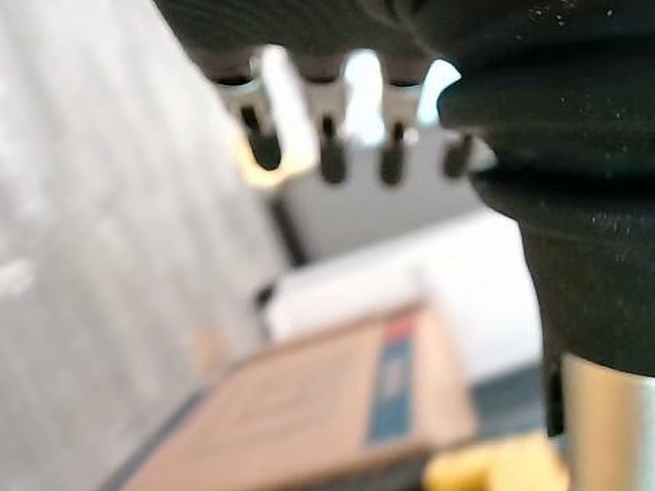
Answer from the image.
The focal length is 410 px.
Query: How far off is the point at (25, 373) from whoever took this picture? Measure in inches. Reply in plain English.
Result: The range from the camera to the point at (25, 373) is 27.9 inches.
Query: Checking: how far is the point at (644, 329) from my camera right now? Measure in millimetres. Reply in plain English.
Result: Relative to the camera, the point at (644, 329) sits at a depth of 60 millimetres.
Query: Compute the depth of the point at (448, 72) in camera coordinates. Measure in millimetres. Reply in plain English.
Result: The range from the camera to the point at (448, 72) is 93 millimetres.
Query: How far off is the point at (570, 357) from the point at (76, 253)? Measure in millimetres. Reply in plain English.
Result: The vector from the point at (76, 253) to the point at (570, 357) has a length of 937 millimetres.
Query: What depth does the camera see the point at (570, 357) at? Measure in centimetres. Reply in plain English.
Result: Along the camera's viewing axis, the point at (570, 357) is 7.1 centimetres out.
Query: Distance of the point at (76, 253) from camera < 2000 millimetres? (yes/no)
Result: Yes.
